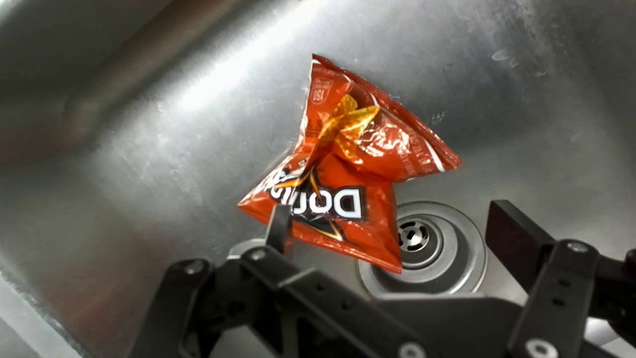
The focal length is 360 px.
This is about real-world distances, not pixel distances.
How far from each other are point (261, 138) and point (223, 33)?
0.268 ft

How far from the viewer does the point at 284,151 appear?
29.1 centimetres

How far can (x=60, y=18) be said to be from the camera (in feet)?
0.604

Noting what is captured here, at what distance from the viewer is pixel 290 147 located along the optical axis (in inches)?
11.40

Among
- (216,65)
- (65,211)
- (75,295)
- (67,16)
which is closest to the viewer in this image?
(67,16)

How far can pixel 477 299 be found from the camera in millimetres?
97

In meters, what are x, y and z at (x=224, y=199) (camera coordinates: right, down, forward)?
(-0.080, 0.016, 0.304)

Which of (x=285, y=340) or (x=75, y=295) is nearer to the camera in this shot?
(x=285, y=340)

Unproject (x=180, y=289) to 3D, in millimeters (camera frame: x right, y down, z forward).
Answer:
(-38, 30, 99)

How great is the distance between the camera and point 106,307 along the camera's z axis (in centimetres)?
22.9

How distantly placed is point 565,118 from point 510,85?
0.161ft

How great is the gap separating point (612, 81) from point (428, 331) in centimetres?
24.9

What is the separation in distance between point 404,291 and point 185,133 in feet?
0.765

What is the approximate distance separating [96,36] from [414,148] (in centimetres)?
20.2

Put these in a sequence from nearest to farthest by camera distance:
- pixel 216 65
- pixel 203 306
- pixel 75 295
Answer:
pixel 203 306 → pixel 75 295 → pixel 216 65

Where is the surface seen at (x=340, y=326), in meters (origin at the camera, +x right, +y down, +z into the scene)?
(0.004, 0.032, 0.079)

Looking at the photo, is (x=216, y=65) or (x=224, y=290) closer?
(x=224, y=290)

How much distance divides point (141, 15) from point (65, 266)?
16.3 centimetres

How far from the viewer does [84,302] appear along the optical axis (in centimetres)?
21.9

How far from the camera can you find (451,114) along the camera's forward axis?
27.8 centimetres

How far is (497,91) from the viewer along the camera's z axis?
272 millimetres

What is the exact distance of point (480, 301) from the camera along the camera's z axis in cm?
9.6

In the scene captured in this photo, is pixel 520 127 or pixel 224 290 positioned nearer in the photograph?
pixel 224 290
